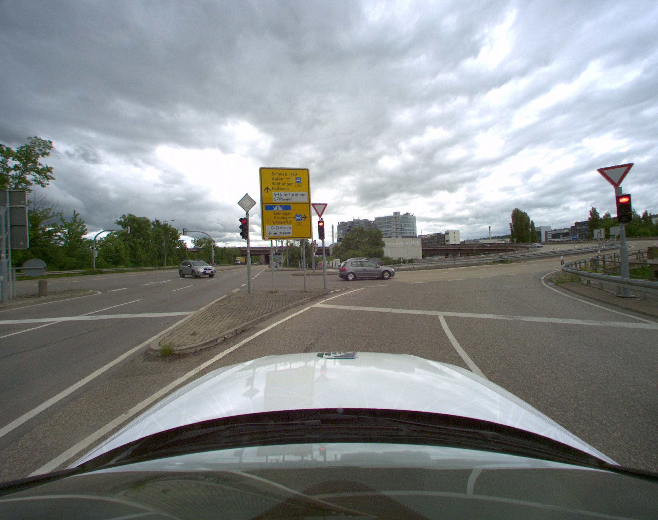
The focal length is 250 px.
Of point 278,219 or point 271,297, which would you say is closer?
point 271,297

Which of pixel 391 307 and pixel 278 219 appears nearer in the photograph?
pixel 391 307

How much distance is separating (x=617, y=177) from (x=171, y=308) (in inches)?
605

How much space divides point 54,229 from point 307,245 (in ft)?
129

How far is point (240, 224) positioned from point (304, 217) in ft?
9.22

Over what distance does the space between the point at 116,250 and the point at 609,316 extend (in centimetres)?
5405

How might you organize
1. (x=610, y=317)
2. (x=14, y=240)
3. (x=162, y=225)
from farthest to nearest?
(x=162, y=225) → (x=14, y=240) → (x=610, y=317)

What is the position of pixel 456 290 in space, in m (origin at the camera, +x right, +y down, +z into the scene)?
(5.58, 1.41, 11.17)

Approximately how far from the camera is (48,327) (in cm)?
585

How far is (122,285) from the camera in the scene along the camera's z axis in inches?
661

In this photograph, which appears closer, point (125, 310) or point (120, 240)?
point (125, 310)

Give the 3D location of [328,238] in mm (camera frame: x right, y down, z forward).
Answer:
(-289, -1028, 12656)

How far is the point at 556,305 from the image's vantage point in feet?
24.0

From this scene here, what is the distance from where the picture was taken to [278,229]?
36.4ft

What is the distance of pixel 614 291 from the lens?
8716 mm

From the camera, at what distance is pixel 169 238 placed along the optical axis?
2311 inches

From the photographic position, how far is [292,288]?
547 inches

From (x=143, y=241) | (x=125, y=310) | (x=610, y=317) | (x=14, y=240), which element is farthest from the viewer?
(x=143, y=241)

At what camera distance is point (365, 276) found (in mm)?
17480

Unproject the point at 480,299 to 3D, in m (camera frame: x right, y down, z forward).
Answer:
(5.14, 1.41, 8.60)

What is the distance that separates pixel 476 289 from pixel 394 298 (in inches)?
185

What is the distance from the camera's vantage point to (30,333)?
5404 millimetres

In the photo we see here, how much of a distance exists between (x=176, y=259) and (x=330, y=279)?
62.5 metres
